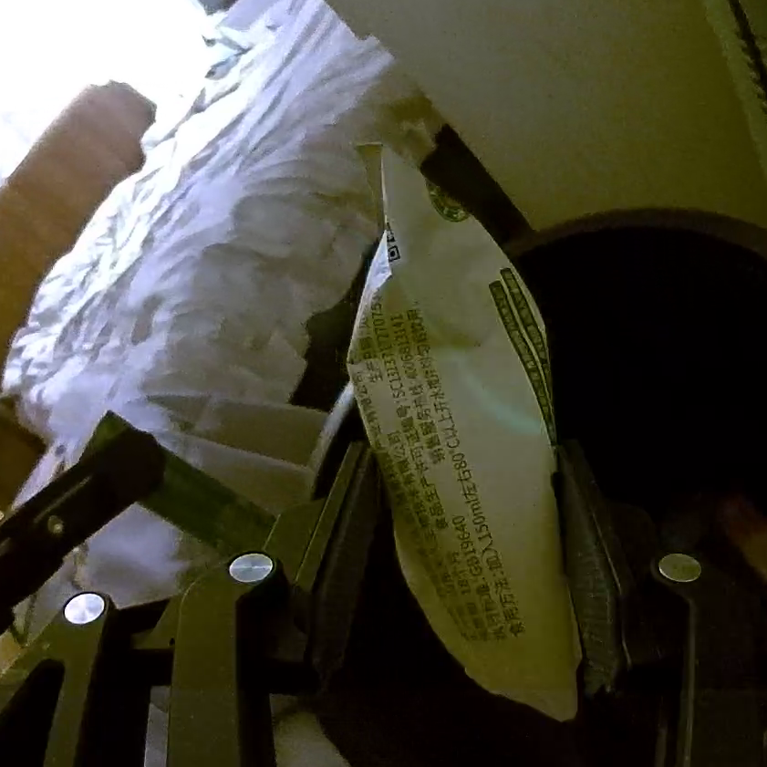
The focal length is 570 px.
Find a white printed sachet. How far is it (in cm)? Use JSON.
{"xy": [465, 413], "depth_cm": 11.9}
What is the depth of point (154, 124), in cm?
234.0
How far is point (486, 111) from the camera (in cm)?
51.8
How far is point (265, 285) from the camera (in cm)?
66.5
